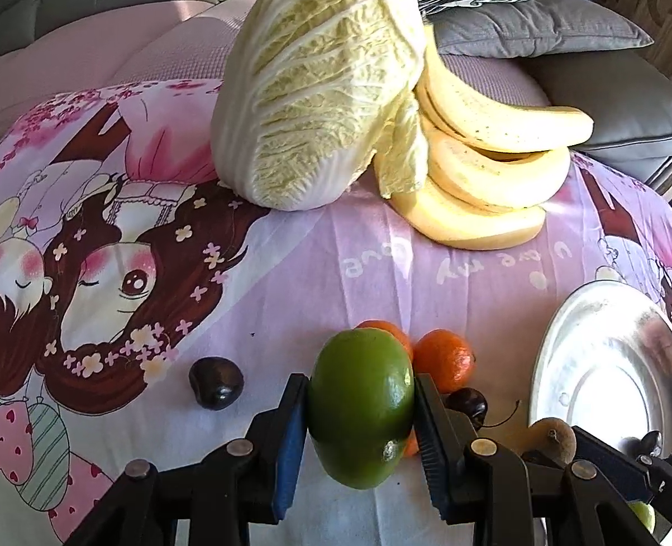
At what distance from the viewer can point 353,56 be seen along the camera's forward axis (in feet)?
0.420

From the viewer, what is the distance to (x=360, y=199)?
0.259 m

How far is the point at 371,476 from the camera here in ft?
0.334

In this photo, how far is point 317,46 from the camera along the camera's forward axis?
0.408ft

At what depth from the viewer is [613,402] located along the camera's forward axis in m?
0.193

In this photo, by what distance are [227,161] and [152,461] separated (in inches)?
7.21

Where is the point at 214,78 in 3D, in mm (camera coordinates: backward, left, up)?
(-371, 158, 252)

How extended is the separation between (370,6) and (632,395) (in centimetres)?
33.2

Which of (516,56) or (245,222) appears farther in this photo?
(516,56)

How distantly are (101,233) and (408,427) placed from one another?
249mm

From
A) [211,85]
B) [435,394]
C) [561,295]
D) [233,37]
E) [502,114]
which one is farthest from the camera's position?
[233,37]

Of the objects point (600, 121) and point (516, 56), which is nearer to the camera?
point (600, 121)

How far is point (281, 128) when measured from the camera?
0.536 feet

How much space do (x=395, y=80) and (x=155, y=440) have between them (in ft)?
0.752

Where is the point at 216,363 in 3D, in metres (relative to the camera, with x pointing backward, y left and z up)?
(-0.171, 0.064, -0.047)

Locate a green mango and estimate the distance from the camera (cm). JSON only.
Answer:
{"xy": [362, 407], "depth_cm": 9.6}

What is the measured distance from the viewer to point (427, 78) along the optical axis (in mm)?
184

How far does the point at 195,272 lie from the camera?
21.4cm
